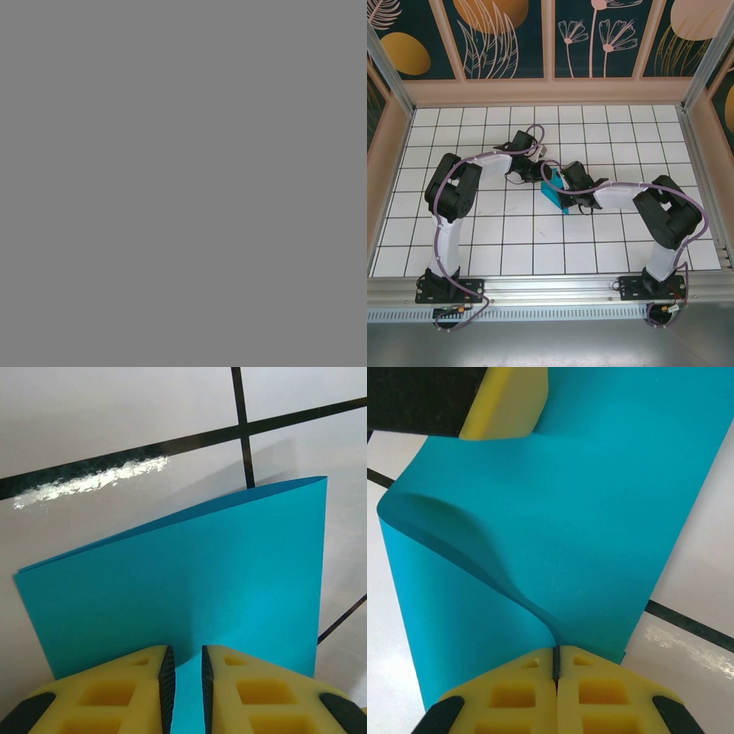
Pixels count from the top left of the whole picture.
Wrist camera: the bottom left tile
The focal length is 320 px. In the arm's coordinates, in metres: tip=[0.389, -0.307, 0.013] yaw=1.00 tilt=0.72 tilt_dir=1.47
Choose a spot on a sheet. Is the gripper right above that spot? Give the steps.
Sheet: pixel (192, 566)
Going straight down, the gripper lands at: (185, 658)
Offset right in the image ≈ 0.000 m
Offset up in the image ≈ 0.028 m
Image right, in the arm's axes = (cos(yaw), sin(yaw)) = (cos(1.00), sin(1.00)) = (0.540, 0.841)
Image up, in the arm's axes = (-sin(yaw), cos(yaw)) = (-0.841, 0.540)
Move = offset right × image right + offset up × image up = 0.000 × (0.540, 0.841) + 0.028 × (-0.841, 0.540) = (-0.024, 0.015) m
Target = tip + move = (0.389, -0.307) + (-0.024, 0.015) = (0.365, -0.292) m
Distance to move = √((-0.024)² + 0.015²) = 0.028 m
Lined up (within 0.02 m)? 0.028 ≥ 0.02, so no
